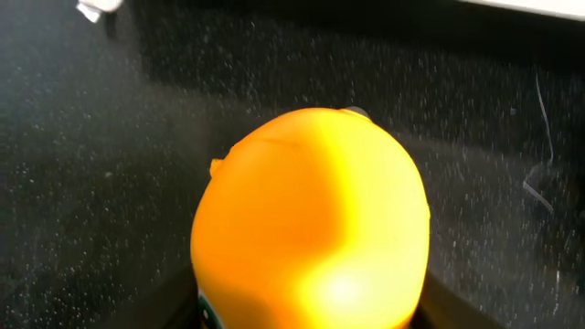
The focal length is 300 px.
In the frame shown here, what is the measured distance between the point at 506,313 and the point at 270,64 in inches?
9.47

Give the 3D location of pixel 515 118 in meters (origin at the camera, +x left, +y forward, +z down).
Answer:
(-0.178, 0.228, -0.036)

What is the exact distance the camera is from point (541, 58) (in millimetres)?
248

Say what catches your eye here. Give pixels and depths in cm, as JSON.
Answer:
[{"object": "orange toy", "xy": [311, 228], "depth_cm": 6.3}]

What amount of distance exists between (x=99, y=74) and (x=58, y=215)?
4.81 inches

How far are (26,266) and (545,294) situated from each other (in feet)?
1.07

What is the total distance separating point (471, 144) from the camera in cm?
22.0

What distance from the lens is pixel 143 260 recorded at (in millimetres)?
190

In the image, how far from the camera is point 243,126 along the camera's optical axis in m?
0.23

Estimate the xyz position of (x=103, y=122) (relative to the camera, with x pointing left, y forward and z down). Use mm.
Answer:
(144, 232, -34)

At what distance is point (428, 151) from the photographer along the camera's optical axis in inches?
8.61

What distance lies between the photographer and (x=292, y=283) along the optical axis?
59 millimetres

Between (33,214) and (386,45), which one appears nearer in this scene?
(33,214)

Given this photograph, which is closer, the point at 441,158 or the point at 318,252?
the point at 318,252

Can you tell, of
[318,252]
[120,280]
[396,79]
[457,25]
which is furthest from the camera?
[457,25]

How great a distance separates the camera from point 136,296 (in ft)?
0.59

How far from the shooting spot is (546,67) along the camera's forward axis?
245mm

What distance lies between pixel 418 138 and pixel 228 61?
16.7 cm
